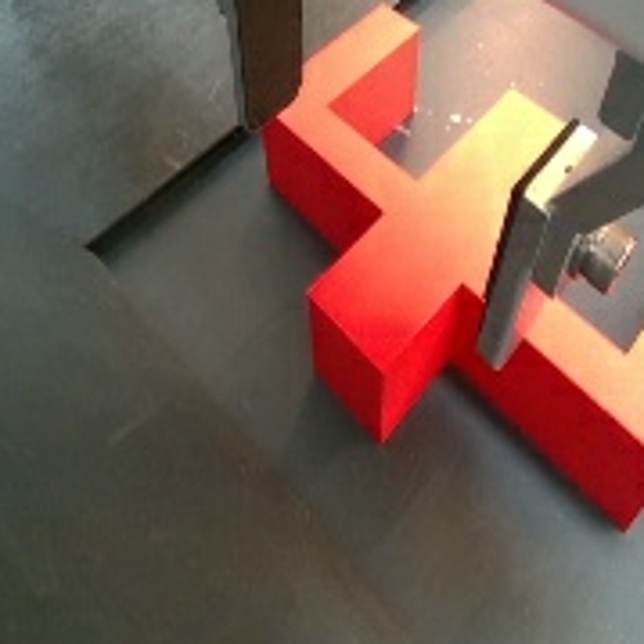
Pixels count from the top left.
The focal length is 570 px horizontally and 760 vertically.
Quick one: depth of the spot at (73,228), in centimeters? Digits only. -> 20.4
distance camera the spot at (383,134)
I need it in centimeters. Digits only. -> 23.4
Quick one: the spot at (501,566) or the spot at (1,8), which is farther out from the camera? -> spot at (1,8)
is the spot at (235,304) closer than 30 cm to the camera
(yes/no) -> yes
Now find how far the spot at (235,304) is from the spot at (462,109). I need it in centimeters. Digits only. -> 12.1
